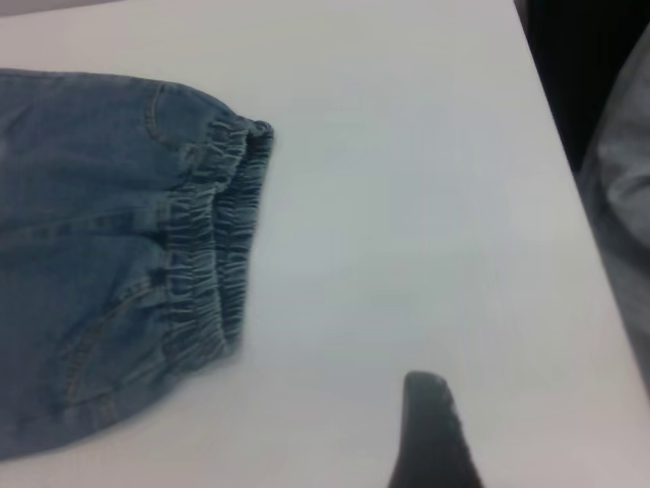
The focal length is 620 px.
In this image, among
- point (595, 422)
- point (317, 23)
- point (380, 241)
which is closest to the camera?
point (595, 422)

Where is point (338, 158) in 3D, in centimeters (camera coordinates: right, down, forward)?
(1.6, -8.1, 53.9)

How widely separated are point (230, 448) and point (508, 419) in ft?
0.597

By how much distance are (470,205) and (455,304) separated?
0.299 ft

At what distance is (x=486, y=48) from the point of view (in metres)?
0.595

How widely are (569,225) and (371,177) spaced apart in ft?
0.525

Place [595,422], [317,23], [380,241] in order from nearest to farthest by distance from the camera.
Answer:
[595,422] → [380,241] → [317,23]

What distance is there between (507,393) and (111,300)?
29.0cm

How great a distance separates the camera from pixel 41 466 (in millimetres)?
418

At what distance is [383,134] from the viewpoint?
0.548 meters

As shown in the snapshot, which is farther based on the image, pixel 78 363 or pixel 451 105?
pixel 451 105

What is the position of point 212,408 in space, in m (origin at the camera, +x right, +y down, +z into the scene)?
(-0.074, 0.109, 0.427)

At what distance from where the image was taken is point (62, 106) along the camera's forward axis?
58.7 cm

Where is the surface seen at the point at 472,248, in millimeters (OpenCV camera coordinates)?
(117, -1, 473)

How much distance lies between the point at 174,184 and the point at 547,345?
0.315 meters

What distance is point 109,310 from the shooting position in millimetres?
462

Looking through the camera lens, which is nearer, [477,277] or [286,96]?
[477,277]

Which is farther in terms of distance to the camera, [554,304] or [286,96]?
[286,96]

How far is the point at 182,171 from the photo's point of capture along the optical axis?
1.711 ft

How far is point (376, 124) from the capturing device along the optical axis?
21.85 inches

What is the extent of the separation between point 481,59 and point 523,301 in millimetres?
259

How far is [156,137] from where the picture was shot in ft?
1.792

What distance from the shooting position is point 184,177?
0.518 m
